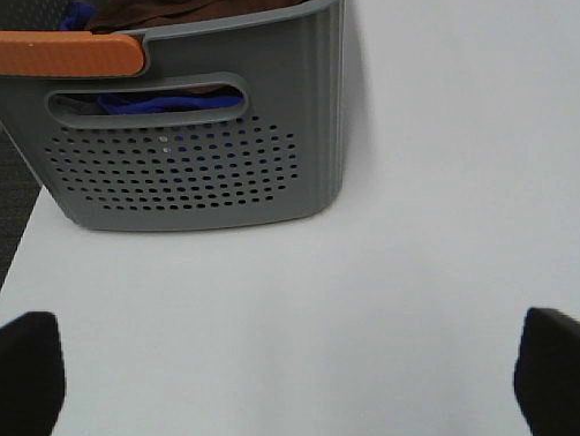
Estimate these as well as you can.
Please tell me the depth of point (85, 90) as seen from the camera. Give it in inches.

12.8 inches

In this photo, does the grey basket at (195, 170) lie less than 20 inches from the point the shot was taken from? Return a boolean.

True

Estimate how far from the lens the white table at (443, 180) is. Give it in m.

0.471 meters

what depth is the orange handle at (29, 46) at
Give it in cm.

30.1 centimeters

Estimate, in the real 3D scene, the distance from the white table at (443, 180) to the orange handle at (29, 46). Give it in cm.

32.0 centimeters

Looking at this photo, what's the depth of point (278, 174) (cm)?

40.2 centimeters

